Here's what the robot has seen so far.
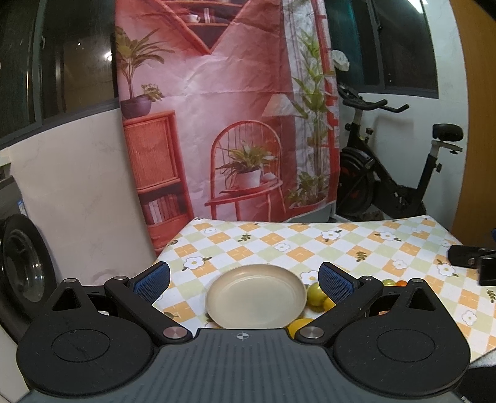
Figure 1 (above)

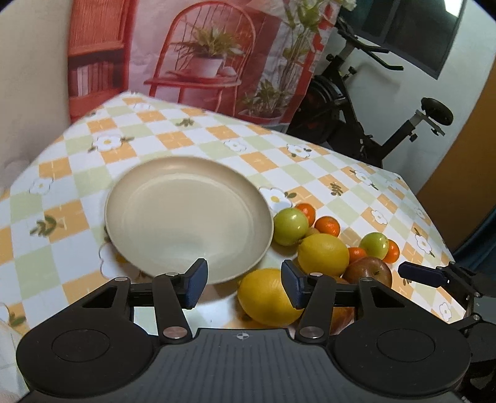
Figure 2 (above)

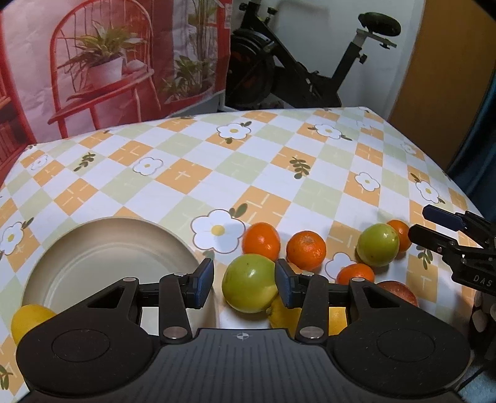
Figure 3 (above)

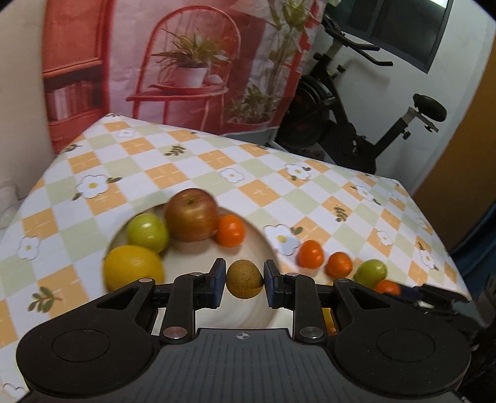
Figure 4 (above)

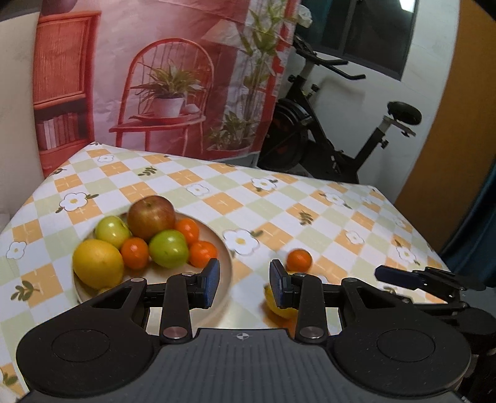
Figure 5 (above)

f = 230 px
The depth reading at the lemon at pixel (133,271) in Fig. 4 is 7.2 inches.
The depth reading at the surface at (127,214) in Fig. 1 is 45.3 inches.
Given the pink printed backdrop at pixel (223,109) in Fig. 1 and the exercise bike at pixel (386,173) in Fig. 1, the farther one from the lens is the exercise bike.
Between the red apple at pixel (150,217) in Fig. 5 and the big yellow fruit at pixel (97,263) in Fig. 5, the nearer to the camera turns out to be the big yellow fruit.
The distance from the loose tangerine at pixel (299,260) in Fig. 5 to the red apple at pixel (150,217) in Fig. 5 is 7.9 inches.
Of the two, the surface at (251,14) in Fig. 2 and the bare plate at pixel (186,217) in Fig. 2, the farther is the surface at (251,14) in Fig. 2.
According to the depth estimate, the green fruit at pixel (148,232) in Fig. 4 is 9.0 inches from the camera.
